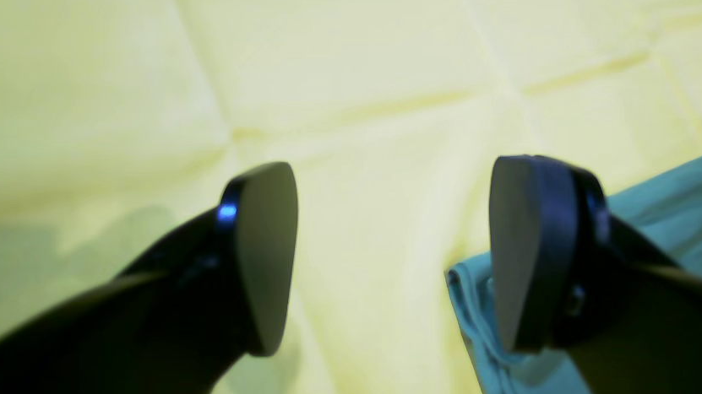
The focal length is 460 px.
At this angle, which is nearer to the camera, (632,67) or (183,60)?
(183,60)

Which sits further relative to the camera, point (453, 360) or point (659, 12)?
point (659, 12)

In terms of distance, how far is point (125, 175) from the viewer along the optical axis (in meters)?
0.257

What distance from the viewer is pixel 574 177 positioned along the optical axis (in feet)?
0.265

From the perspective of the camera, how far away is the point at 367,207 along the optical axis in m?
0.291

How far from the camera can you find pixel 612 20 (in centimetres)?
43.1

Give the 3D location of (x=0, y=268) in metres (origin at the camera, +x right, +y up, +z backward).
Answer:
(-0.163, -0.034, -0.232)

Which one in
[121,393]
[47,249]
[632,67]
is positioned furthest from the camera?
[632,67]

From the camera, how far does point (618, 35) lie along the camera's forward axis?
1.403ft

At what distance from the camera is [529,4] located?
0.400 metres

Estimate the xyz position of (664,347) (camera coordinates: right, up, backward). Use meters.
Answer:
(0.046, -0.022, -0.061)

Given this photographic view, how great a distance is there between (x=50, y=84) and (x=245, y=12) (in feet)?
0.390

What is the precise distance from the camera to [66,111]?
259 mm

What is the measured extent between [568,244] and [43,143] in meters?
0.262

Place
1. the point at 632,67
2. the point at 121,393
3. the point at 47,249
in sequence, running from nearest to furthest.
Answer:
the point at 121,393 → the point at 47,249 → the point at 632,67

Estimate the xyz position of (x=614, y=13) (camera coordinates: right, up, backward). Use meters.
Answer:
(0.261, 0.183, -0.435)

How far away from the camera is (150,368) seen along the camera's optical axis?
2.86 inches

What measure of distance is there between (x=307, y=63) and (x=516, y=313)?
260mm

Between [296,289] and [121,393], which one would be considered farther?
[296,289]

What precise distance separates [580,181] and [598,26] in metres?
0.426

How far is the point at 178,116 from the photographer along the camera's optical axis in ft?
0.905

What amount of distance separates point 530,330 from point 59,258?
0.769 feet

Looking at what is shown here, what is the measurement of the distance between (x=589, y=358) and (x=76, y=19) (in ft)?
0.999
